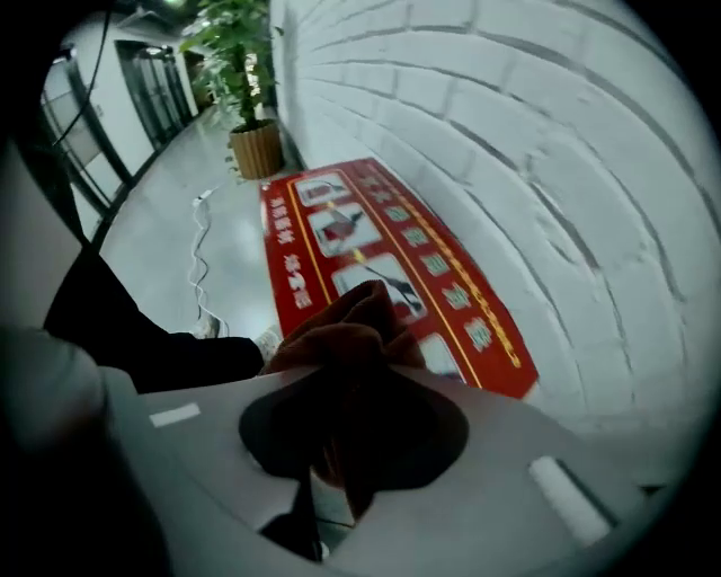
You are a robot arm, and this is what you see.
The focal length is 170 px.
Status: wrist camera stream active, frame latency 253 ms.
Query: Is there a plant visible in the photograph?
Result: Yes, there is a leafy green plant in a pot.
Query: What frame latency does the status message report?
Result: 253 ms
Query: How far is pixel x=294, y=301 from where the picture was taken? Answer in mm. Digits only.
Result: 130
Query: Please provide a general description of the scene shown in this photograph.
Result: The wide-angle view shows an indoor corridor with a white brick wall on the right and a leafy potted plant in the background. A red panel with pictures and text stands against the wall, and a white cable runs along the pale floor. In the foreground, a gripper appears to be holding a brownish-red cloth-like item.
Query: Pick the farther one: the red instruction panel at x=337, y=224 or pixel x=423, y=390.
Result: red instruction panel at x=337, y=224
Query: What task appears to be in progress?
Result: Handling a brownish-red cloth-like item
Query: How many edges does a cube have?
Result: Twelve edges
